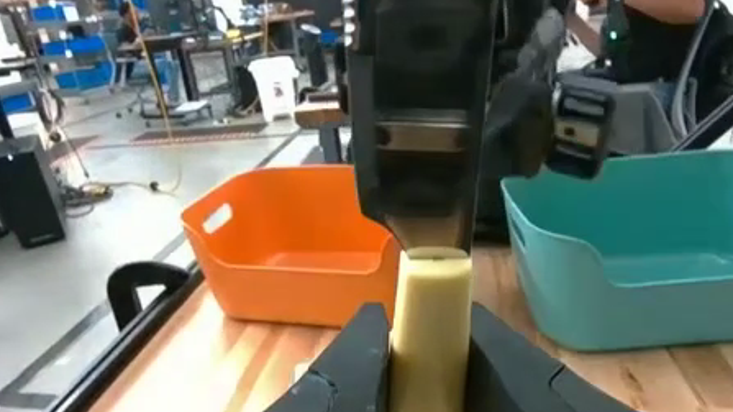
am i right that pixel (646, 363) is further from camera than the cream utensil at (423, 373)
True or false?
True.
Let me know how far beyond pixel (514, 92) pixel (284, 353) sits along the viewing direction. (in mm) Digits only.
203
From the camera's point of view, is pixel (220, 141) or pixel (504, 399) farther away?
pixel (220, 141)
what depth is pixel (374, 145) at
(in mm) Digits only.
84
Tell me how far into the scene pixel (638, 194) sits, measured from the camera. (in mm) Digits only.
575
